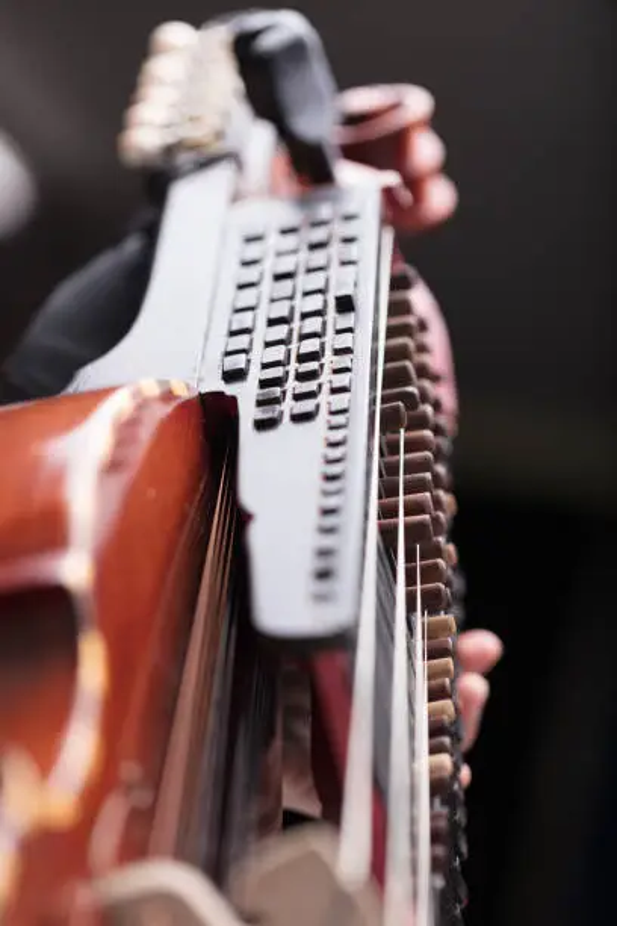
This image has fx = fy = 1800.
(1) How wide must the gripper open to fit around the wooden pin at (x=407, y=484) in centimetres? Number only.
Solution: 1.1
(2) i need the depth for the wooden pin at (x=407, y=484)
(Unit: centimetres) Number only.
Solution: 102.3
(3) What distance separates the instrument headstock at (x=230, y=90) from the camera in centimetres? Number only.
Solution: 129.6
